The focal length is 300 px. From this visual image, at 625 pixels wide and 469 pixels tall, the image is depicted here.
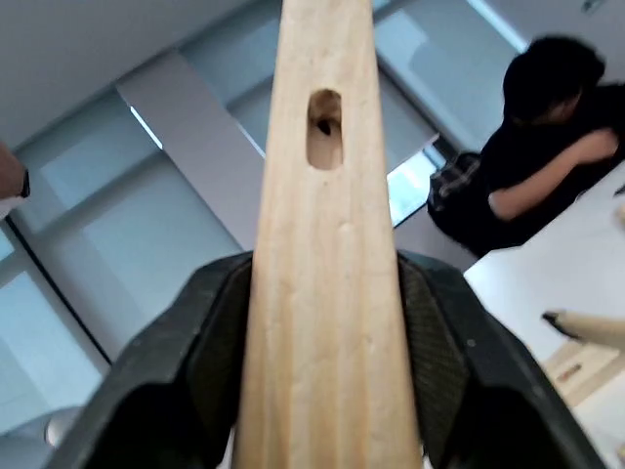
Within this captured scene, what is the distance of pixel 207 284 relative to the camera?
0.219 feet

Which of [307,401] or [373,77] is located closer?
[307,401]

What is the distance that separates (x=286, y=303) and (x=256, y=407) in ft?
0.077

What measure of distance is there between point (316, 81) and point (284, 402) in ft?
0.299

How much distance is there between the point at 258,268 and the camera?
3.04 inches

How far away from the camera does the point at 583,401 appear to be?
0.291 meters

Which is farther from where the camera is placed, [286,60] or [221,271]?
[286,60]

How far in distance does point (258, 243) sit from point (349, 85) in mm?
55

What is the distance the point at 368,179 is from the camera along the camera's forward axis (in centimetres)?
8.2

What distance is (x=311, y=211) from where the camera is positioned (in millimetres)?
81

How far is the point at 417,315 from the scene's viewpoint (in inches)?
2.63

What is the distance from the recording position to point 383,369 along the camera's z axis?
66 mm

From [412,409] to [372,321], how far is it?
20 mm

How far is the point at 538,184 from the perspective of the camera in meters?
0.903

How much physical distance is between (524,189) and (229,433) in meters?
1.110

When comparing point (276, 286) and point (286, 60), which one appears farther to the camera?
point (286, 60)

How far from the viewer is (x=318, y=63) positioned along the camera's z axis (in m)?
0.096

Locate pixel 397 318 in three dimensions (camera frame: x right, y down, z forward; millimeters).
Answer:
(19, 16, 69)

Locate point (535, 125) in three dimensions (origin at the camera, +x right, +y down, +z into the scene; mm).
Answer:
(659, -373, 892)

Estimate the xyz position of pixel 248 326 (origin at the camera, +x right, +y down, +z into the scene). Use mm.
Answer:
(-17, 19, 72)

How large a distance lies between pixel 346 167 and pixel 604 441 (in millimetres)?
339
